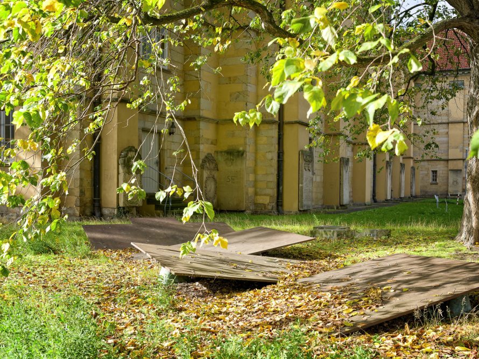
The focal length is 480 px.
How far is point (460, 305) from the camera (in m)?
5.043
